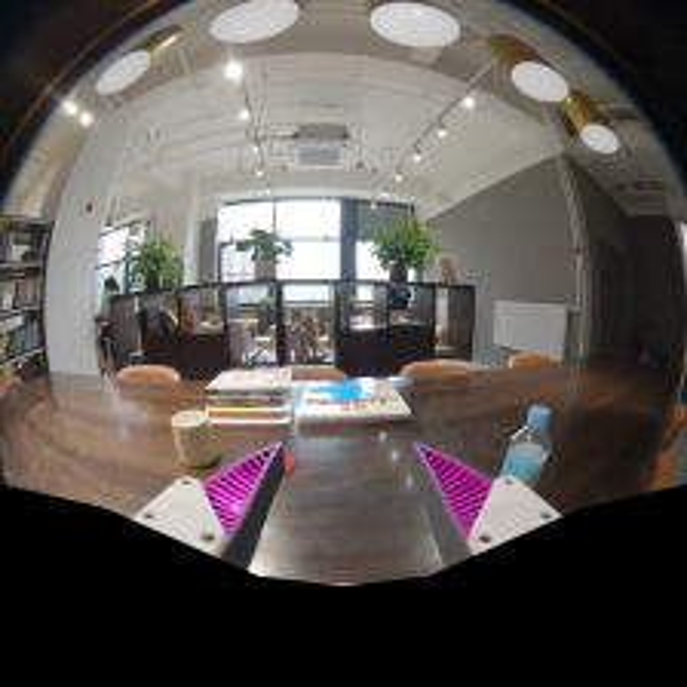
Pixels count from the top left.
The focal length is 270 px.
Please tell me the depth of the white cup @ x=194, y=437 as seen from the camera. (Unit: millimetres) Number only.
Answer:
418
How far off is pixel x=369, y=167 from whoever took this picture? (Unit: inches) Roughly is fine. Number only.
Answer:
205
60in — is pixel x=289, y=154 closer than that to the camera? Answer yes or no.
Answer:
No.
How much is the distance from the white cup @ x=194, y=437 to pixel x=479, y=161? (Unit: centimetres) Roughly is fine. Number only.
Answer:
556
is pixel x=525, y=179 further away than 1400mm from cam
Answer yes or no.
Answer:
Yes.
